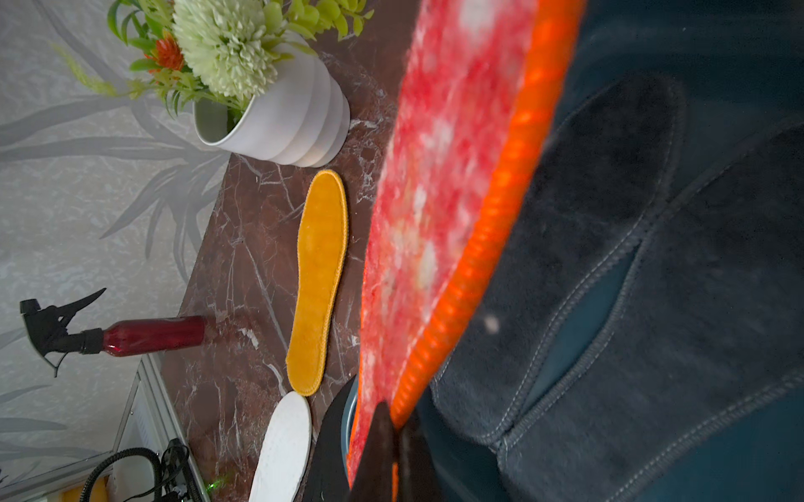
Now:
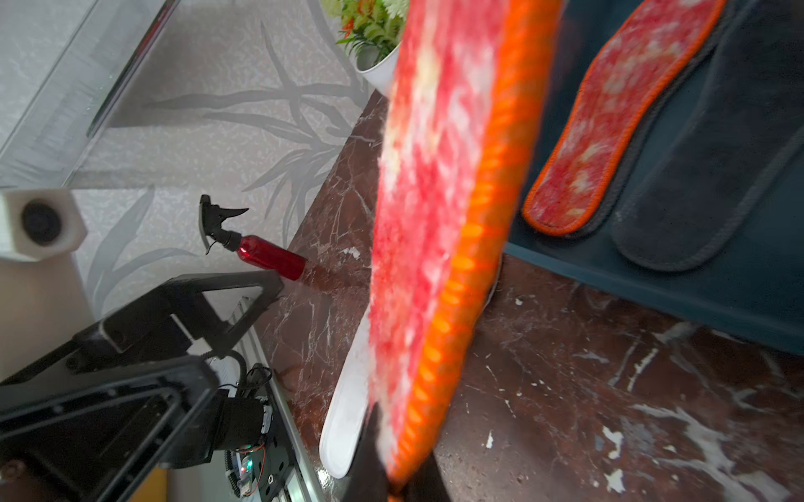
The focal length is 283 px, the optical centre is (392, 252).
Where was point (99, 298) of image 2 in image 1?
out of view
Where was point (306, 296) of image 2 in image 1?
[211, 374]
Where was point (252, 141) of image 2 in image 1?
[90, 175]
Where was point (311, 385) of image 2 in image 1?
[228, 485]
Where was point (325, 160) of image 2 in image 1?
[211, 173]
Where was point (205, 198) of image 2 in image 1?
[27, 308]
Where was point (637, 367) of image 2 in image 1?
out of view
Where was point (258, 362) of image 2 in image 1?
[174, 434]
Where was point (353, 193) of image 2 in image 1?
[244, 248]
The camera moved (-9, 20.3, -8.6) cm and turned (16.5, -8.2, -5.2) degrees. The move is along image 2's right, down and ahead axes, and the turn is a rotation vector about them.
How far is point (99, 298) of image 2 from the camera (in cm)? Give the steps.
In image 1: out of view, so can't triangulate
Depth ≈ 53.3 cm
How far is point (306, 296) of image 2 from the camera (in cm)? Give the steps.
In image 1: (211, 374)
Lens distortion: small, but non-square pixels can throw off triangulation
Depth ≈ 49.6 cm
